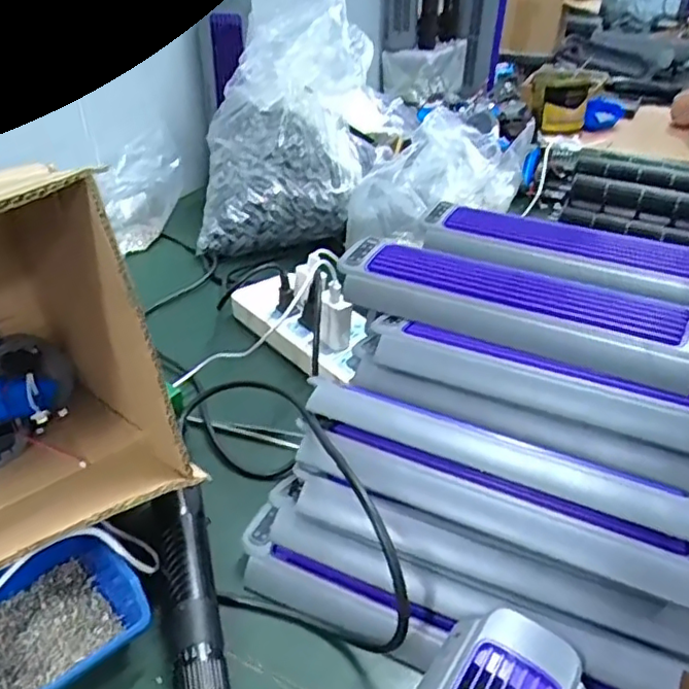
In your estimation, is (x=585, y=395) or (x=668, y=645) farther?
(x=585, y=395)

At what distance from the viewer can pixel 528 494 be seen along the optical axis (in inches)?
16.47

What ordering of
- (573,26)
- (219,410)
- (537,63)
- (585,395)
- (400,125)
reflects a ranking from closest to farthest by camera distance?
(585,395) < (219,410) < (400,125) < (537,63) < (573,26)

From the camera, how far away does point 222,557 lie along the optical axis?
1.691 ft

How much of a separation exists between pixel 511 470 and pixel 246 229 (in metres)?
0.568

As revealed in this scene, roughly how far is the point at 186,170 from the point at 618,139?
100.7cm

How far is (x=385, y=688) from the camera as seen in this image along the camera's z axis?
42.3cm

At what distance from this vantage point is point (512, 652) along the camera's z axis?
0.353 m

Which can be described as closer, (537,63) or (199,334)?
(199,334)

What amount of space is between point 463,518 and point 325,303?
0.953ft

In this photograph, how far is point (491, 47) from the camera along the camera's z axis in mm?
1499

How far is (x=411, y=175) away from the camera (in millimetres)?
953

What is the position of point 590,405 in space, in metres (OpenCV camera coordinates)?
(0.167, 0.041, 0.436)

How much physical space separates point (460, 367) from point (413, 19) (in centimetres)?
131.8

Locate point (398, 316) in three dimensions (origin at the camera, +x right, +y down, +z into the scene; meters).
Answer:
(0.044, -0.023, 0.521)

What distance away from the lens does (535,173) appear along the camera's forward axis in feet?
3.578

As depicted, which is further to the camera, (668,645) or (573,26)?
(573,26)

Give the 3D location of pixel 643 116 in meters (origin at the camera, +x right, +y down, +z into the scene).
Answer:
(0.635, -0.484, 1.371)

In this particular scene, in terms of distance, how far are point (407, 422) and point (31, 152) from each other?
2.372 ft

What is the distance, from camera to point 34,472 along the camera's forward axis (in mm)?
492

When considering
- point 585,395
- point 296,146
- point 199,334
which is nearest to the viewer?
point 585,395

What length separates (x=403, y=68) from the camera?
1564 mm

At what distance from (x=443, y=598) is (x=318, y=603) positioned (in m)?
0.088
